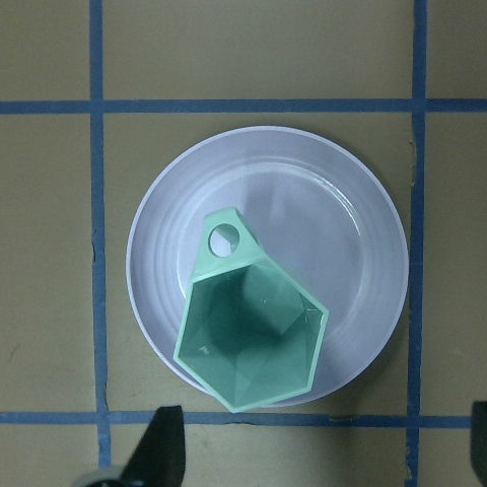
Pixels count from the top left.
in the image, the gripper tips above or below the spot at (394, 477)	above
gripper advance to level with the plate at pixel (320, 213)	196mm
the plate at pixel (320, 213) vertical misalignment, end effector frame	59mm up
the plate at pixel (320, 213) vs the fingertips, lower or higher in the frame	higher
